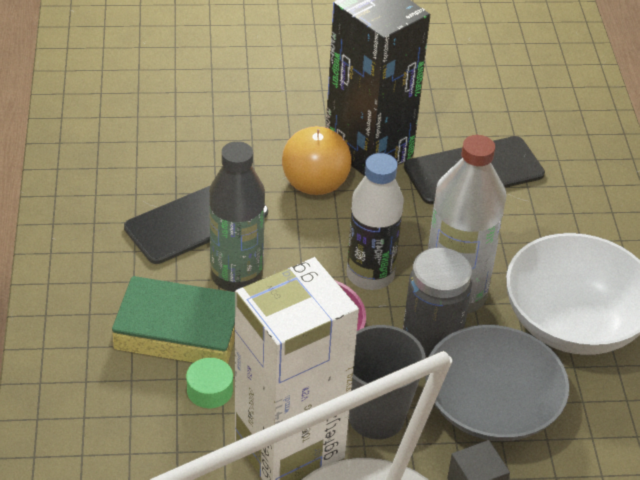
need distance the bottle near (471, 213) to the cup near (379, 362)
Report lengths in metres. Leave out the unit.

0.16

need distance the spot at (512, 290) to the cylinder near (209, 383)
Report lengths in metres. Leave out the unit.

0.32

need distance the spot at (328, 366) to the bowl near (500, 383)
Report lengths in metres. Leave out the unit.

0.25

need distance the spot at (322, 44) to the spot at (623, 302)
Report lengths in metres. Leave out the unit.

0.52

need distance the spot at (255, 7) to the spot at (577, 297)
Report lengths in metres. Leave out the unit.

0.59

